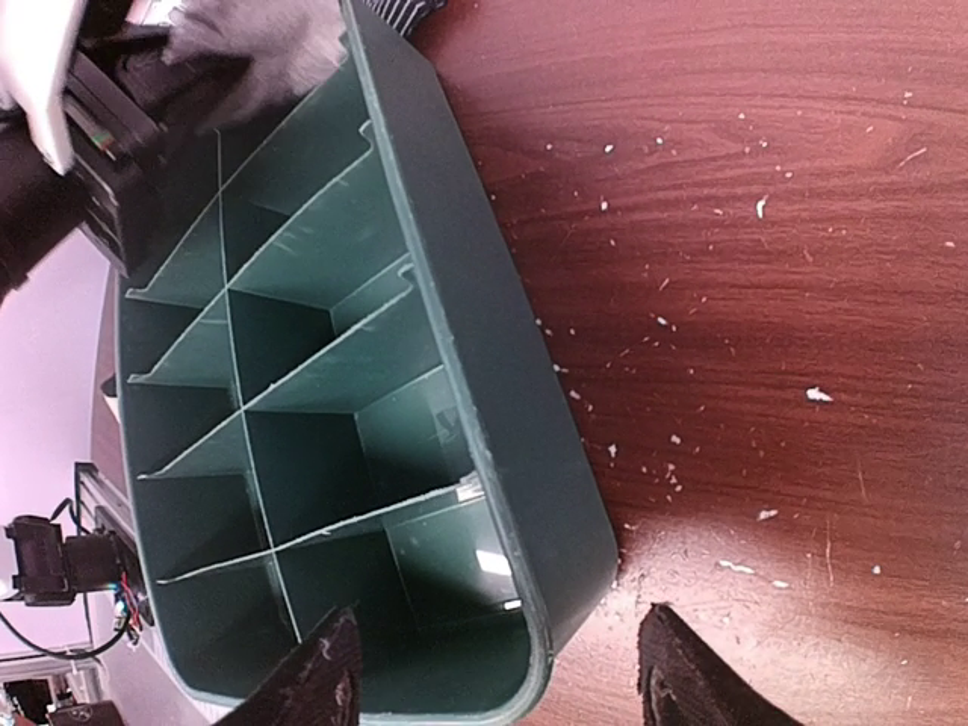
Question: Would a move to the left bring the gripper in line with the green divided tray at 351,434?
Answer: yep

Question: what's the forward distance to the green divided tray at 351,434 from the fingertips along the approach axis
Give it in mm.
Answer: 143 mm

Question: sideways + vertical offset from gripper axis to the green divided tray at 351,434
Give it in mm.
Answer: left by 69 mm; down by 41 mm

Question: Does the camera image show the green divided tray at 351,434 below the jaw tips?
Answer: nope

